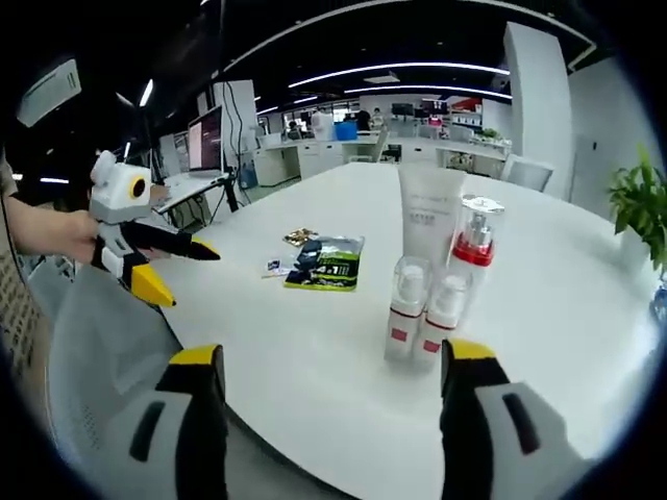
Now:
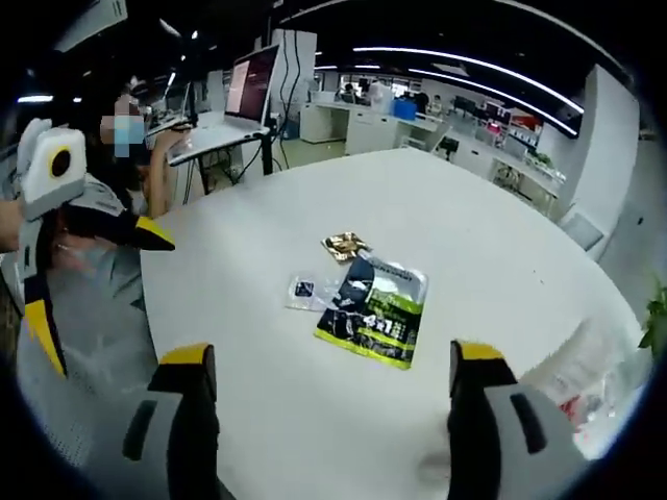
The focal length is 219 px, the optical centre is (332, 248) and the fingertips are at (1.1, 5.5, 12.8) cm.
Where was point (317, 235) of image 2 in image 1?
[278, 236]
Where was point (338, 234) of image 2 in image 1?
[293, 232]
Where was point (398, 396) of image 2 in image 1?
[351, 307]
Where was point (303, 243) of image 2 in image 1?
[268, 242]
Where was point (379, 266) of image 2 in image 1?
[325, 240]
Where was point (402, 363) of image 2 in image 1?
[350, 287]
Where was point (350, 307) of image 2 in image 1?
[307, 267]
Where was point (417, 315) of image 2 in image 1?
[356, 260]
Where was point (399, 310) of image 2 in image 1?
[342, 260]
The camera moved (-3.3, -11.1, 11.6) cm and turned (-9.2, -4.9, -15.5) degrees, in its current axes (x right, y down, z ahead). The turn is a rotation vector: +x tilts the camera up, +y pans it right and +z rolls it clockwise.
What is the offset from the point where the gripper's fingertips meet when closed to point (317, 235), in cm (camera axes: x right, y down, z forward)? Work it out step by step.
In image 1: (278, 236)
Lens distortion: small
Corrected for the turn = (278, 236) rotated by (9.2, 4.9, 15.5) degrees = (306, 189)
Parallax in y = 189 - 235 = -46 px
Pixels from centre = 189 - 248 = -59 px
Depth = (focal length * move down - pixels from centre * move ahead) / parallax = (219 * (-11.1) - (-59) * 11.6) / (-46) = (-2430.9 - (-684.4)) / (-46) = -1746.5 / (-46) = 38.0 cm
Right of the camera = (x - centre x) * depth / focal length = (317 - 332) * 38.0 / 219 = -2.6 cm
Down from the camera = (y - centre y) * depth / focal length = (235 - 248) * 38.0 / 219 = -2.3 cm
Offset = (right, down, depth) - fingertips = (-2.6, -2.3, 38.0) - (1.1, 5.5, 12.8) = (-3.7, -7.8, 25.2) cm
Between the fingers? no
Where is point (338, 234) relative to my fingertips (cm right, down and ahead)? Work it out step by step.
In image 1: (293, 232)
Lens distortion: small
Corrected for the turn = (293, 232) rotated by (9.2, 4.9, 15.5) degrees = (322, 189)
Parallax in y = 189 - 234 = -45 px
Pixels from centre = 189 - 248 = -59 px
Depth = (focal length * move down - pixels from centre * move ahead) / parallax = (219 * (-11.1) - (-59) * 11.6) / (-45) = (-2430.9 - (-684.4)) / (-45) = -1746.5 / (-45) = 38.8 cm
Right of the camera = (x - centre x) * depth / focal length = (338 - 332) * 38.8 / 219 = 1.1 cm
Down from the camera = (y - centre y) * depth / focal length = (234 - 248) * 38.8 / 219 = -2.5 cm
Offset = (right, down, depth) - fingertips = (1.1, -2.5, 38.8) - (1.1, 5.5, 12.8) = (0.0, -8.0, 26.0) cm
Between the fingers? no
